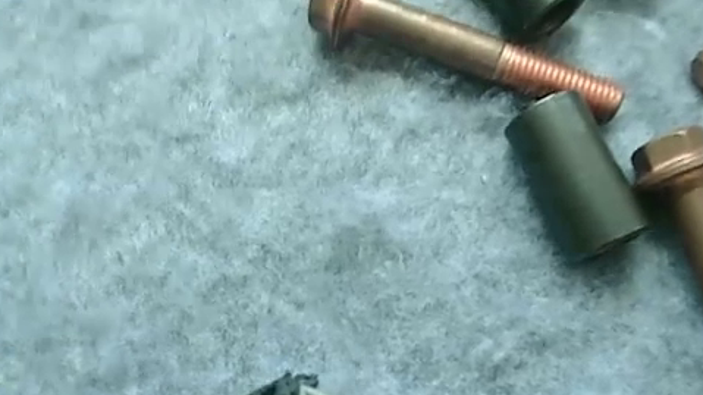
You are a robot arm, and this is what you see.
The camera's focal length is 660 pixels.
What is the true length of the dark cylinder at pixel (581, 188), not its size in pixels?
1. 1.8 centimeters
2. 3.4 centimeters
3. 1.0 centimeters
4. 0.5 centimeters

2.

